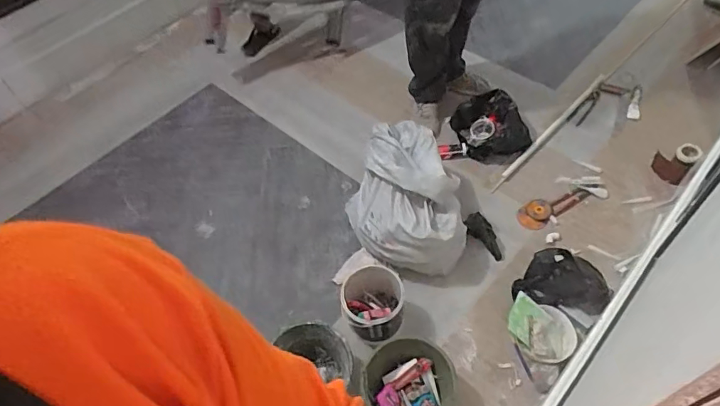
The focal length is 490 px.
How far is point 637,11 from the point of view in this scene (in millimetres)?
2043

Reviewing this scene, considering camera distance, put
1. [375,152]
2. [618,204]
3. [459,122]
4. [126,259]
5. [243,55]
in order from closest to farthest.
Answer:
[126,259] < [375,152] < [618,204] < [459,122] < [243,55]

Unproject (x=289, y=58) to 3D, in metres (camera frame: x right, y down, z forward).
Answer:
(-0.307, -0.629, 2.114)

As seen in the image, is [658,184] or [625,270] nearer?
[625,270]

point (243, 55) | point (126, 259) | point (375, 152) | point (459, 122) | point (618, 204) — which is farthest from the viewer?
point (243, 55)

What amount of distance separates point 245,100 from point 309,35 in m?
0.393

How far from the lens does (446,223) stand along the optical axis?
1.426 meters

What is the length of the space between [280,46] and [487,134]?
0.960 m

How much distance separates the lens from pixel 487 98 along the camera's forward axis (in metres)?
1.780

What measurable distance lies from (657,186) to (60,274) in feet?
6.027

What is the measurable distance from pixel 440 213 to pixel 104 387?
51.33 inches

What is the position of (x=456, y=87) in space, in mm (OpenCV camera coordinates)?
(394, -473, 1990)

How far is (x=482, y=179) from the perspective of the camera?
176.5 centimetres

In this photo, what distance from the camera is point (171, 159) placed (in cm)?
181.5

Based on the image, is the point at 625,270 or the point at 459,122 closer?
the point at 625,270

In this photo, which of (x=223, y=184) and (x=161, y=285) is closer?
(x=161, y=285)

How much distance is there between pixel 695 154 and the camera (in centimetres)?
158.6

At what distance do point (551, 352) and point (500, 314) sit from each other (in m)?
0.170

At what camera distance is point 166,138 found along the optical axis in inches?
74.43

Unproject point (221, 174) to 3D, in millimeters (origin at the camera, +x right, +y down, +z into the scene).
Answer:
(-503, -105, 1768)

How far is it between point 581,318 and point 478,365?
323 mm

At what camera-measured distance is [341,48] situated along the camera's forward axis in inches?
81.50

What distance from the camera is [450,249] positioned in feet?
4.771
